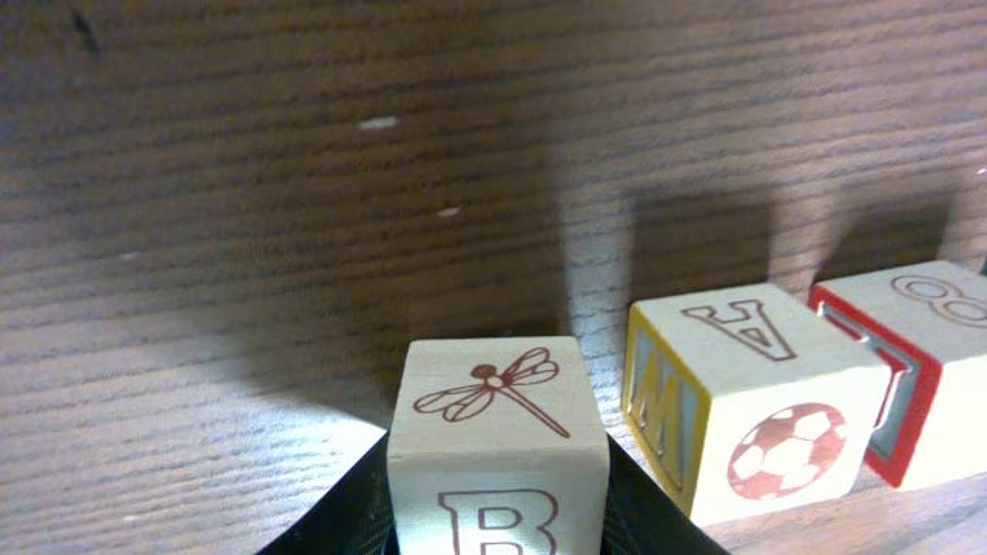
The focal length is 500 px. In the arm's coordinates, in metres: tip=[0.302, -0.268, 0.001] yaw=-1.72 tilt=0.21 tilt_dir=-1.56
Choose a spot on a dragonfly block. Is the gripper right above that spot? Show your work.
Dragonfly block: at (498, 455)
Where the gripper would land: (483, 420)
Error right in the image ≈ -0.004 m
Error up in the image ≈ 0.020 m (measured parallel to the ground, though from here the point appears below the landing spot)
Image right, in the arm's axes = (cos(yaw), sin(yaw)) = (cos(-1.72), sin(-1.72)) = (-0.149, -0.989)
Image up, in the arm's axes = (-sin(yaw), cos(yaw)) = (0.989, -0.149)
Move = error right · image right + error up · image up = -0.004 · (-0.149, -0.989) + 0.020 · (0.989, -0.149) = (0.020, 0.001) m
Target = tip + move = (0.302, -0.268) + (0.020, 0.001) = (0.322, -0.267) m
Distance to move = √(0.020² + 0.001²) = 0.02002 m
Lined up (within 0.02 m)? 0.02002 ≥ 0.02, so no
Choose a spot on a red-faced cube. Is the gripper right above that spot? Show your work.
Red-faced cube: at (910, 309)
Where the gripper would land: (483, 420)
Error right in the image ≈ 0.076 m
Error up in the image ≈ 0.029 m
Image right, in the arm's axes = (cos(yaw), sin(yaw)) = (cos(-1.72), sin(-1.72)) = (-0.149, -0.989)
Image up, in the arm's axes = (-sin(yaw), cos(yaw)) = (0.989, -0.149)
Move = error right · image right + error up · image up = 0.076 · (-0.149, -0.989) + 0.029 · (0.989, -0.149) = (0.017, -0.079) m
Target = tip + move = (0.302, -0.268) + (0.017, -0.079) = (0.319, -0.347) m
Distance to move = √(0.017² + (-0.079)²) = 0.081 m
Lined up (within 0.02 m)? 0.081 ≥ 0.02, so no
